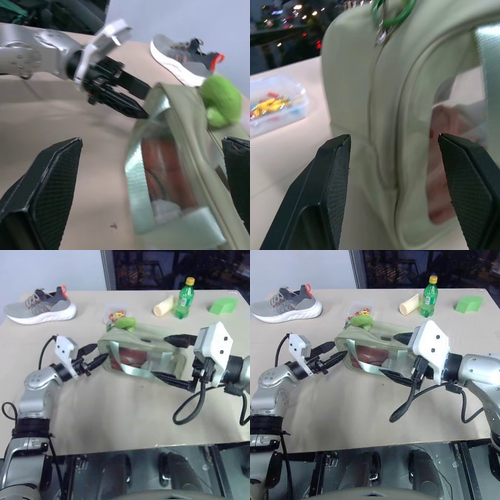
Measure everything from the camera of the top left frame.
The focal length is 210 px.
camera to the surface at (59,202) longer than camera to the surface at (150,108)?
no
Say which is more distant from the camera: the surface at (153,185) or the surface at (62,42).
the surface at (62,42)
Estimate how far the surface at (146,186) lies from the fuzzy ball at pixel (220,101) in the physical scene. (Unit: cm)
13.6 cm
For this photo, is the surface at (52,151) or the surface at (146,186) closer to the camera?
the surface at (52,151)
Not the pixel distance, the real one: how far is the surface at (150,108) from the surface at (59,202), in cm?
22.0 cm
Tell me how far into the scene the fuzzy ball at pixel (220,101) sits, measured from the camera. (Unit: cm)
23.4 cm
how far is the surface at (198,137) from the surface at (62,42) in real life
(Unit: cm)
23.1 cm
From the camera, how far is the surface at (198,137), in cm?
21.3 cm
